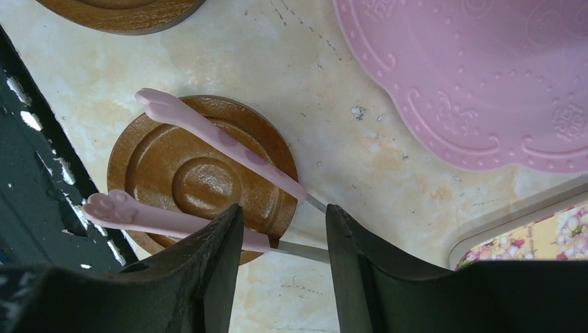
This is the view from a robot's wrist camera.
- What lateral offset separates the round brown disc located at [170, 170] from the gripper's fingertips? No need to be exact. Write numbers in words.
- left seven centimetres
- From the fingertips, how far forward (along the gripper axis) is the round brown disc located at [170, 170]? No need to be exact. Write numbers in words.
- three centimetres
